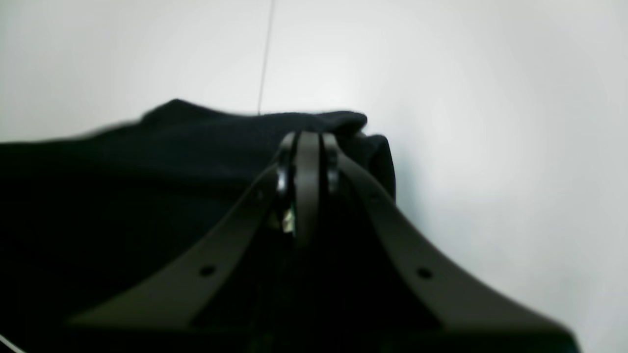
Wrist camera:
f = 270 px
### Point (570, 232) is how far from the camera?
Approximately 19.8 cm

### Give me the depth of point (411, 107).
Approximately 21.5 cm

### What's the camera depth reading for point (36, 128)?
Approximately 25.8 cm

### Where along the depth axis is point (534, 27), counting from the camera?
Approximately 20.5 cm

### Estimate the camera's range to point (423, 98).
Approximately 21.4 cm

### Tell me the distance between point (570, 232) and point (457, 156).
Approximately 9.9 cm

